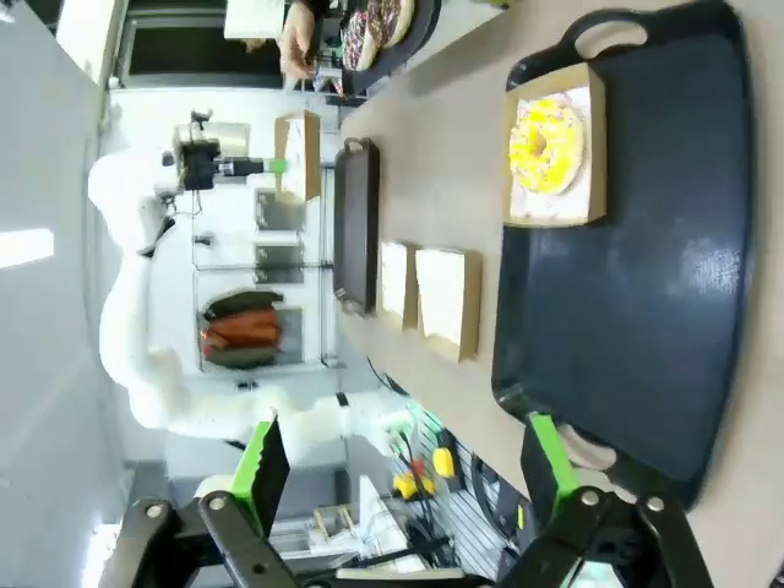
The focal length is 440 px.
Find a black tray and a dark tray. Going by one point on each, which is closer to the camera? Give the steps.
Black tray: pixel (621, 306), depth ~ 35.4 cm
Dark tray: pixel (349, 282), depth ~ 113.4 cm
Compare the depths: 35.4 < 113.4
Answer: black tray
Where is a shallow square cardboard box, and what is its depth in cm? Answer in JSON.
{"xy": [578, 76], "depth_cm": 33.3}
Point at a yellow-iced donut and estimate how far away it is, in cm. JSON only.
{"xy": [548, 134], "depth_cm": 37.5}
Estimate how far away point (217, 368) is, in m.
4.358
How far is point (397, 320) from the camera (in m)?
0.825
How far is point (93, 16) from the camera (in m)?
2.831
